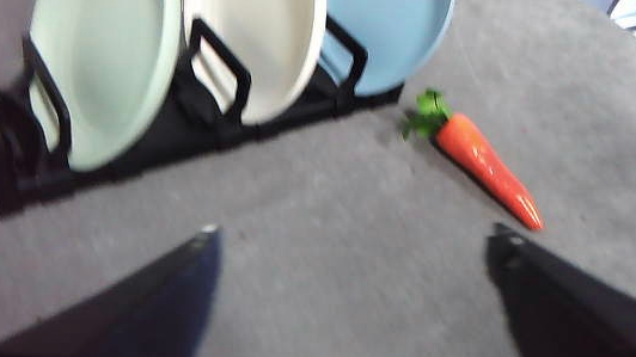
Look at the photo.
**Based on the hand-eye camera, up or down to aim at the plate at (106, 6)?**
up

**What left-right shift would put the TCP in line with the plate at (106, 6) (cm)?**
21.0 left

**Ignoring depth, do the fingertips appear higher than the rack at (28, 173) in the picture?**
no

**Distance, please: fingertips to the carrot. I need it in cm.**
45.0

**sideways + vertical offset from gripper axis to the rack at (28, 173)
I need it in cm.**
25.1 left, 10.3 down

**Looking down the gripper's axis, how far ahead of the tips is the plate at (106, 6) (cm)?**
35.3

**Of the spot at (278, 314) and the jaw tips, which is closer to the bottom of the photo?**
the spot at (278, 314)

